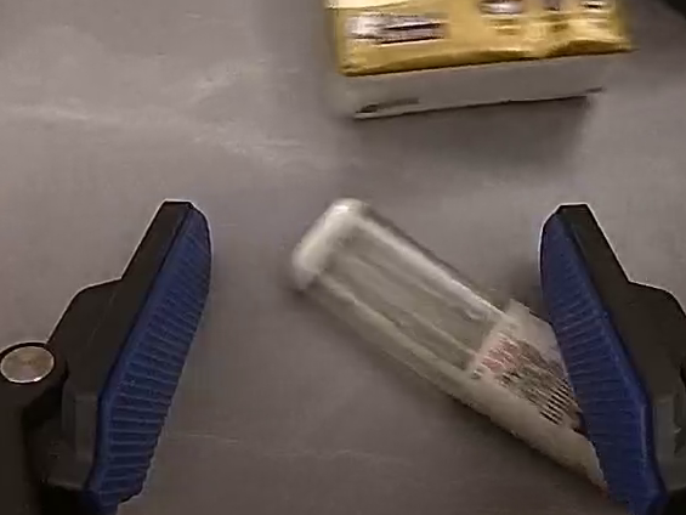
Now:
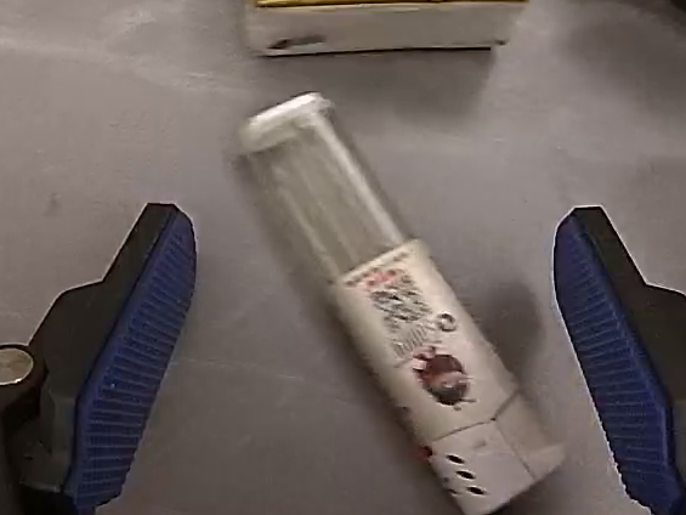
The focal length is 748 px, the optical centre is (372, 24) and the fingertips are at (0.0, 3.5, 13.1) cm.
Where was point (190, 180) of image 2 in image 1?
[272, 253]
